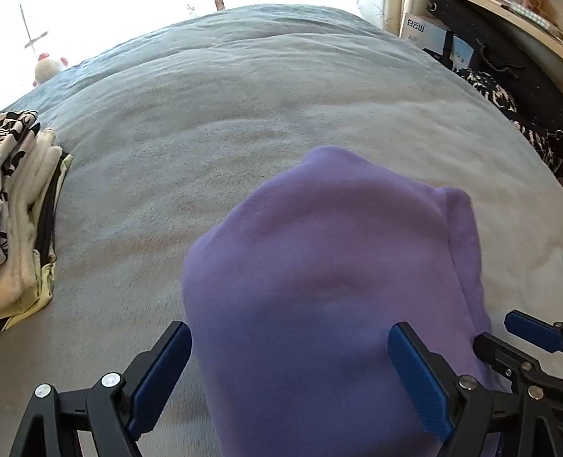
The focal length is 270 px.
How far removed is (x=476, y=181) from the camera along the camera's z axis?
295 millimetres

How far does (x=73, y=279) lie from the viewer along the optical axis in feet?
0.709

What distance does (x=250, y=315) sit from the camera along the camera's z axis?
109 millimetres

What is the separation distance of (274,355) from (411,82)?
544 millimetres

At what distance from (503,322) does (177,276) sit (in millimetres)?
317

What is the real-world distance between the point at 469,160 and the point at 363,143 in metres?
0.170

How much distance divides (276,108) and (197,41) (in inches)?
16.56

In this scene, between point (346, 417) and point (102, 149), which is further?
point (102, 149)

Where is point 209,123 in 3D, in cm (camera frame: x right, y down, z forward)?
(-9.9, -14.6, 34.6)

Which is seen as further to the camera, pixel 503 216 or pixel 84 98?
pixel 84 98

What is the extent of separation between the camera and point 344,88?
1.315 feet

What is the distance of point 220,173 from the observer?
0.952 ft

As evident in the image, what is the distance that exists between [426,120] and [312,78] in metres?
0.203

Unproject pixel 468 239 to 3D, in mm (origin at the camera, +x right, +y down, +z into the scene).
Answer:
(125, 5, 150)

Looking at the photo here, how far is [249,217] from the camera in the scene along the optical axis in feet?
0.424

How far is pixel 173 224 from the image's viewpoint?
0.824ft

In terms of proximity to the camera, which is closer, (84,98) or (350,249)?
(350,249)

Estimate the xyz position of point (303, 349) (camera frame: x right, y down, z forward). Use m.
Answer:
(0.009, 0.050, 0.104)

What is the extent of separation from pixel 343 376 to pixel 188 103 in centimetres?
41.6

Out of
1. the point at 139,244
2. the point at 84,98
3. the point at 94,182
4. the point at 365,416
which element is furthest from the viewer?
the point at 84,98

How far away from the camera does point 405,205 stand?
0.150 m

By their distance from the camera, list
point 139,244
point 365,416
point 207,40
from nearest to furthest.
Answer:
point 365,416 → point 139,244 → point 207,40

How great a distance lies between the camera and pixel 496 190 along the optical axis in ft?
0.944
